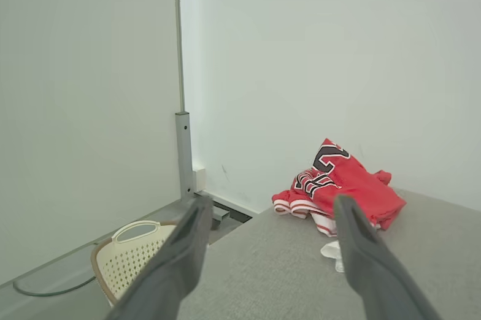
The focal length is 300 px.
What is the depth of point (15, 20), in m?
0.551
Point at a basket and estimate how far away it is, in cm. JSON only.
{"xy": [119, 255], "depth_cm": 71.6}
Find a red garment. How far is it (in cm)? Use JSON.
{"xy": [337, 176], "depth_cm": 44.3}
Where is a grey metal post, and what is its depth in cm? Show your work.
Pixel: (182, 116)
Edges: (181, 112), (188, 199)
Size in the image = sqrt((188 - 181)^2 + (199 - 112)^2) = 87 px
Physical size: about 29.3 cm
Distance from the camera = focal length * physical size / size in the image = 300 * 29.3 / 87 = 101.0 cm
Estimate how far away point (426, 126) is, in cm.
65.3
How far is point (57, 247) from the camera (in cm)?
71.8
